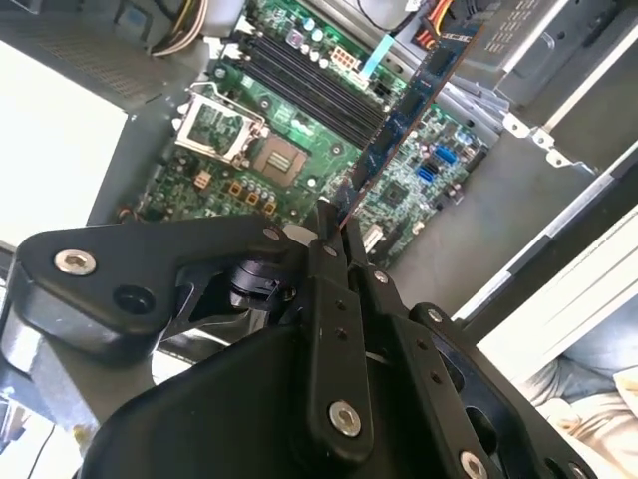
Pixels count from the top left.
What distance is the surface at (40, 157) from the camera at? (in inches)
8.5in.
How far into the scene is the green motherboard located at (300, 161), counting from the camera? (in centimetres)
36.4cm.
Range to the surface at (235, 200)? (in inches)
15.2in.
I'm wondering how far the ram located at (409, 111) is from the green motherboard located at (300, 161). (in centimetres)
23.1cm.
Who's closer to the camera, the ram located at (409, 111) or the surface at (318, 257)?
The surface at (318, 257).
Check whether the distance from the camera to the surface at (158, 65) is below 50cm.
Yes.
